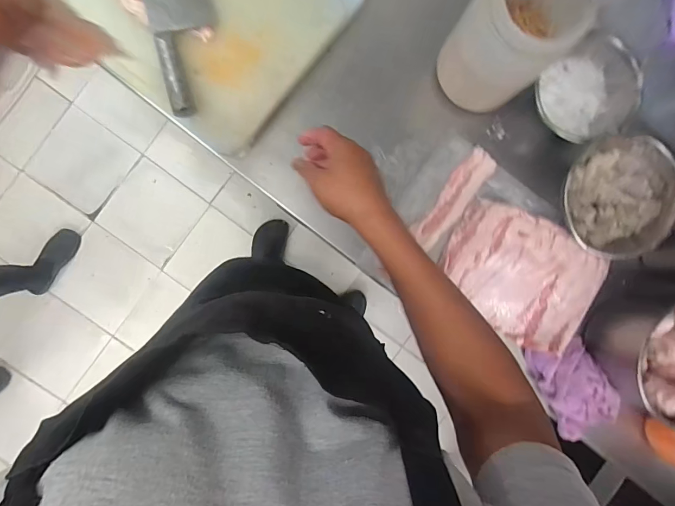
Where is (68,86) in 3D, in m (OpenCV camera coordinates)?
(-0.916, -0.569, 1.281)

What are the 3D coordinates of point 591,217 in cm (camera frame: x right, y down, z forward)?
(37.9, -5.2, 56.1)

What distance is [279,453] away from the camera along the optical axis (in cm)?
21.0

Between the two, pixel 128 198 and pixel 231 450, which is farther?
pixel 128 198

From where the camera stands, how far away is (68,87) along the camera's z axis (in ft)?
4.197

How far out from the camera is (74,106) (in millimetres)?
1307

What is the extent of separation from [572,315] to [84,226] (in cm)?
147.2

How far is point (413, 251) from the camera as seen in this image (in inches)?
15.70

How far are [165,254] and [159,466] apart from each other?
129.7 cm

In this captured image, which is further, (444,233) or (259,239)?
(259,239)

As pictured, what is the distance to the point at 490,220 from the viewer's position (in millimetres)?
559

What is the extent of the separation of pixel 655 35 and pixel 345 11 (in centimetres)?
46.7

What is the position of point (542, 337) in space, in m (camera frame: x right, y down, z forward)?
(0.311, 0.128, 0.571)

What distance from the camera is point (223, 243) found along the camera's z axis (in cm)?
137.1

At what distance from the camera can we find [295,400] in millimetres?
255

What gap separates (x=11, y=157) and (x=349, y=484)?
5.451 feet

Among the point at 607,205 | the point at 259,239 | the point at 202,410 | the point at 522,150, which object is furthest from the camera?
the point at 259,239

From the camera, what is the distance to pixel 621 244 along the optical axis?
54.3cm

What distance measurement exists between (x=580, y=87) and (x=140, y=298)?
54.84 inches

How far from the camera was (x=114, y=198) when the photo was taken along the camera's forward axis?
4.388ft

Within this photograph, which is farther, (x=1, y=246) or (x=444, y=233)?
(x=1, y=246)

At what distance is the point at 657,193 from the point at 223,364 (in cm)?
64.1

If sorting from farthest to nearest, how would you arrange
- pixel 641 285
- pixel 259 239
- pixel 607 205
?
pixel 259 239 → pixel 641 285 → pixel 607 205
